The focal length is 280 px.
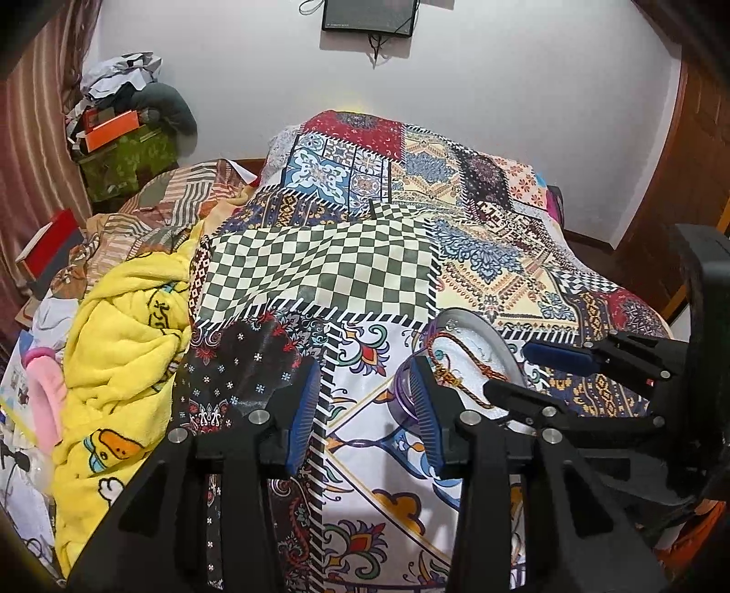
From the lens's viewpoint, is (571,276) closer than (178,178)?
Yes

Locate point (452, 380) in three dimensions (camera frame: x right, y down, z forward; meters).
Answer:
(0.061, 0.061, 0.185)

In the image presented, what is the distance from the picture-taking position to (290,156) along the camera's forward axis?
0.486 m

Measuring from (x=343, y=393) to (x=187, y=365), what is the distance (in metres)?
0.157

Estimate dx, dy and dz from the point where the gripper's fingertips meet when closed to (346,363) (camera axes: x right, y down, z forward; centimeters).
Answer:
(-1.4, 1.7, 7.2)

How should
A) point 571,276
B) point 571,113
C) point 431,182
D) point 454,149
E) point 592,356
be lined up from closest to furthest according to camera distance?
point 592,356 → point 571,276 → point 431,182 → point 454,149 → point 571,113

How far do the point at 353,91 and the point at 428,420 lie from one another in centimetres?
143.7

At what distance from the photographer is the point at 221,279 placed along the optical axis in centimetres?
27.3

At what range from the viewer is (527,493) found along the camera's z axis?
0.179 ft

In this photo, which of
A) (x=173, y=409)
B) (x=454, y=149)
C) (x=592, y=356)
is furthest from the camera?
(x=454, y=149)

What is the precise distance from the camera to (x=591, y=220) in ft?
4.974

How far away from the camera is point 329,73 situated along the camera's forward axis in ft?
3.348

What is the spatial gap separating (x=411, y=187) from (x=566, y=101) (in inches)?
54.61

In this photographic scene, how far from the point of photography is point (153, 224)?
610 mm

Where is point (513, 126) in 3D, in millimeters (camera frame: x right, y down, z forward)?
(791, -899, 1157)

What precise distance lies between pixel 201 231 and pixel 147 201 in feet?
1.827

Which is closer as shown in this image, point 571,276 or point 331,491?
point 331,491

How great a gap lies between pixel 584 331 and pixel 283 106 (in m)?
1.484

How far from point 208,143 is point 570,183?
2.213 metres

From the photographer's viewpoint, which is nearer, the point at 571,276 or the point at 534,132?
the point at 571,276

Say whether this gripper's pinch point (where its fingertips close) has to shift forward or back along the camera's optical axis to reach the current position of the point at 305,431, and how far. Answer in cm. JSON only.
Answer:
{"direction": "back", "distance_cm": 4.6}

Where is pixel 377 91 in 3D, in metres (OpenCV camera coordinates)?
(0.055, -0.974, 1.098)

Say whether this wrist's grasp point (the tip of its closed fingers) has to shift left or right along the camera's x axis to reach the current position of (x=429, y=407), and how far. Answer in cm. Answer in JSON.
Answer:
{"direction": "right", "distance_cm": 2.2}

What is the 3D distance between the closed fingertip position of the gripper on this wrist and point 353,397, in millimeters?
73

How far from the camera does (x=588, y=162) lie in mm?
1210

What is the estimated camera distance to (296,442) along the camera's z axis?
7.5 centimetres

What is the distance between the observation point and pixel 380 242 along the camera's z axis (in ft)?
0.913
